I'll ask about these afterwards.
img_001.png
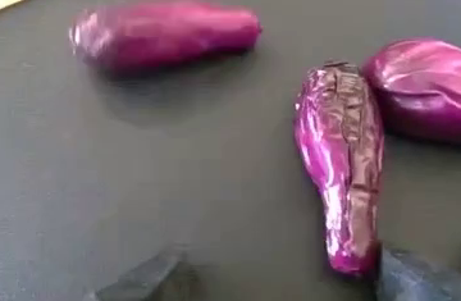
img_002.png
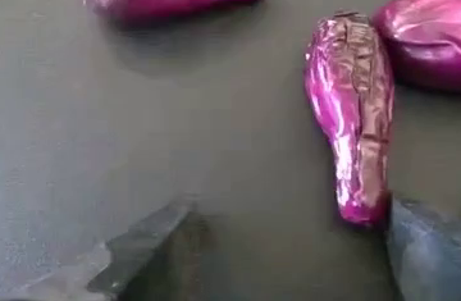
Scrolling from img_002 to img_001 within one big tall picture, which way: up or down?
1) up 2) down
1)
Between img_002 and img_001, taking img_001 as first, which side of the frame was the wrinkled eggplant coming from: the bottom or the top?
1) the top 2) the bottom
2)
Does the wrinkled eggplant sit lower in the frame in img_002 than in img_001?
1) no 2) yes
1)
